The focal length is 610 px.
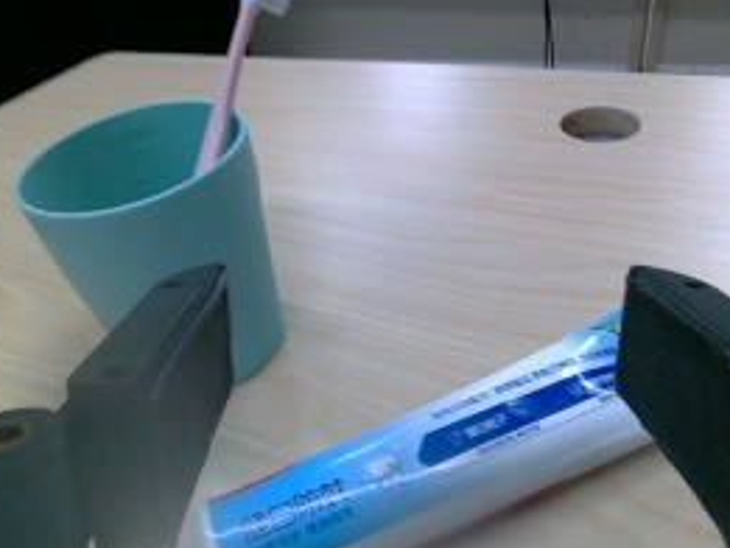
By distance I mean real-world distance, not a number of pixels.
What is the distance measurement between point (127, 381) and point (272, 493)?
124mm

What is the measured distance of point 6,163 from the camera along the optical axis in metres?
0.48

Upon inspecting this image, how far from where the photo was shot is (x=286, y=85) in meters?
0.52

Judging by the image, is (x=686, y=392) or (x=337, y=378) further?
(x=337, y=378)

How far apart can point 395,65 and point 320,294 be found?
292 mm

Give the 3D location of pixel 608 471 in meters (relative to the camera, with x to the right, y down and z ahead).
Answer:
(0.083, 0.067, 0.206)

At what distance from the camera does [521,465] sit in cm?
18.9

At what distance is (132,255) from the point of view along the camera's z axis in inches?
7.94

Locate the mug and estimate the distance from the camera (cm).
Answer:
(135, 230), 19.6 cm

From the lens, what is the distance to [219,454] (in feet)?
0.77

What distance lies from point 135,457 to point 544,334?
0.708 ft

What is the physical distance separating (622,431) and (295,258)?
18.6 cm

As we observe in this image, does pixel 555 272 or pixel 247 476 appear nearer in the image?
pixel 247 476

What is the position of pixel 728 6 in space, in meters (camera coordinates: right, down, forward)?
(0.748, -0.550, 1.226)

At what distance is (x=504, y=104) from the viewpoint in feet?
1.41

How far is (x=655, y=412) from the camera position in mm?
90

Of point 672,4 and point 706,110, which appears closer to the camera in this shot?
point 706,110

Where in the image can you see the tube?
[451,457]

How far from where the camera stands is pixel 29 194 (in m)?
0.22
